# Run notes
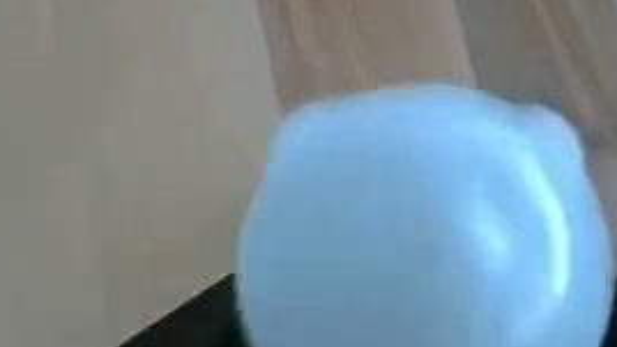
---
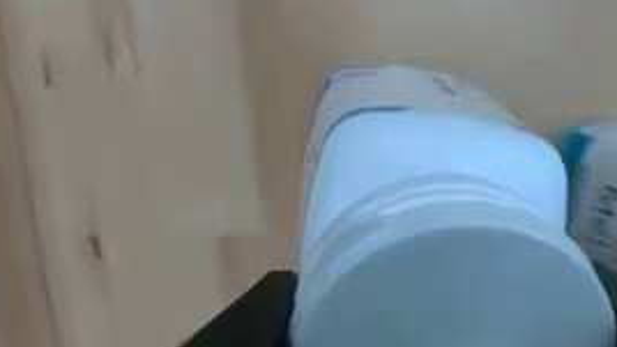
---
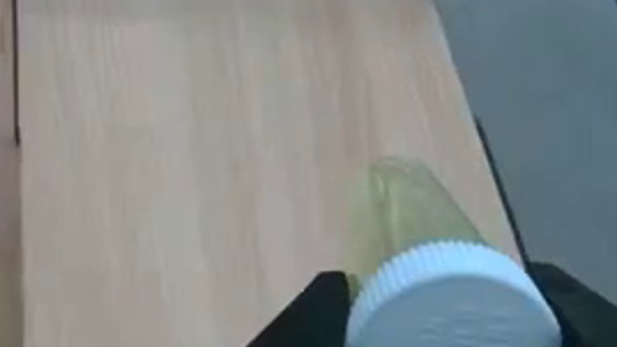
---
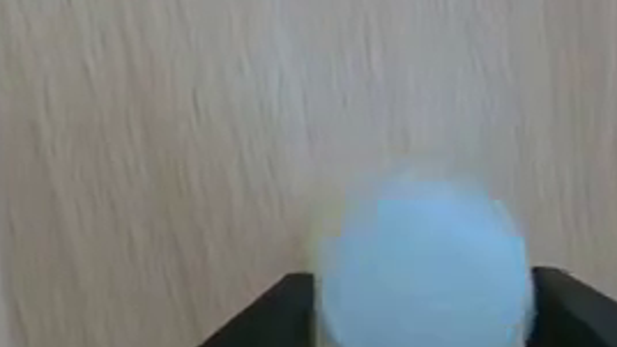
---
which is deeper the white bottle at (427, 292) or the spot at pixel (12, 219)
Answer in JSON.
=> {"answer": "spot at pixel (12, 219)"}
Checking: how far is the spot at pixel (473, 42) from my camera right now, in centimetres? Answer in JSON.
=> {"answer_cm": 15.7}
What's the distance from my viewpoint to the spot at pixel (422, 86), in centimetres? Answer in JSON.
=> {"answer_cm": 15.6}
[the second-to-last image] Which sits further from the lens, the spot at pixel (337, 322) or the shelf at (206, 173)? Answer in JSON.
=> {"answer": "shelf at (206, 173)"}
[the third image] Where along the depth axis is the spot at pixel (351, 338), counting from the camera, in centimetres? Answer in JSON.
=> {"answer_cm": 8.6}
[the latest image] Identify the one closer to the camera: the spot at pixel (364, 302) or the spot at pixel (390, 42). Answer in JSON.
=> {"answer": "spot at pixel (364, 302)"}
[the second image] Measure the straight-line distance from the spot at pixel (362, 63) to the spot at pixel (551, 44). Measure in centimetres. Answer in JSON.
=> {"answer_cm": 4.6}
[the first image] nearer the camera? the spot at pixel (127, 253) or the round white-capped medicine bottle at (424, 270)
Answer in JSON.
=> {"answer": "round white-capped medicine bottle at (424, 270)"}
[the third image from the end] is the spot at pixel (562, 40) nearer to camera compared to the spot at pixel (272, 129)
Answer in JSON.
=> {"answer": true}
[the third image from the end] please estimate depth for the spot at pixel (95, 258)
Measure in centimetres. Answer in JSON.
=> {"answer_cm": 33.3}
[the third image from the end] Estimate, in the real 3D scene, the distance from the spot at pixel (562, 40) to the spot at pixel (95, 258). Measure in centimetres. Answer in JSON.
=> {"answer_cm": 23.0}
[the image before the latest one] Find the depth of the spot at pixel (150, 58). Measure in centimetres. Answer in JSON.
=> {"answer_cm": 31.9}
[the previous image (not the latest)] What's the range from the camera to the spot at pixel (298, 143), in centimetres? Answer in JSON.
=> {"answer_cm": 31.9}
